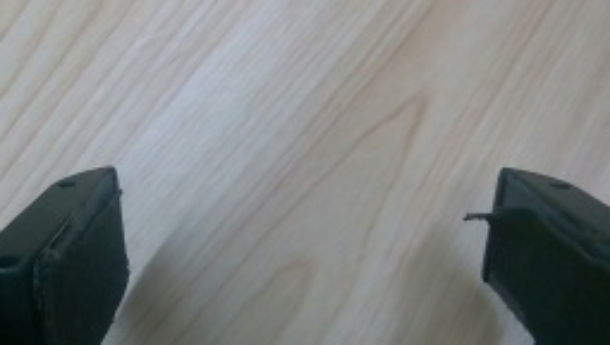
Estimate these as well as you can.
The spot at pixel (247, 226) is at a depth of 11.2 cm.
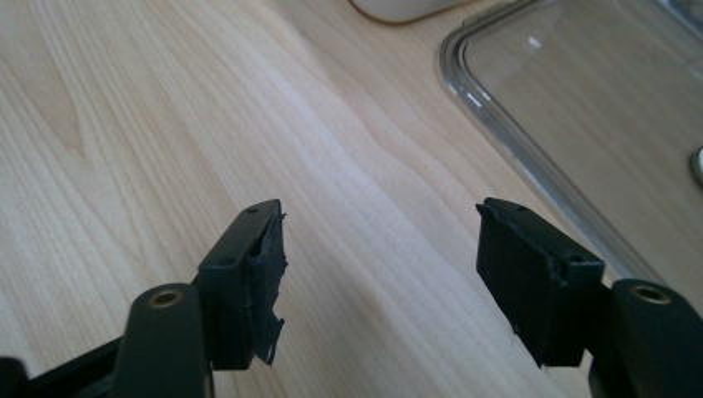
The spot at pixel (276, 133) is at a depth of 15.9 cm.
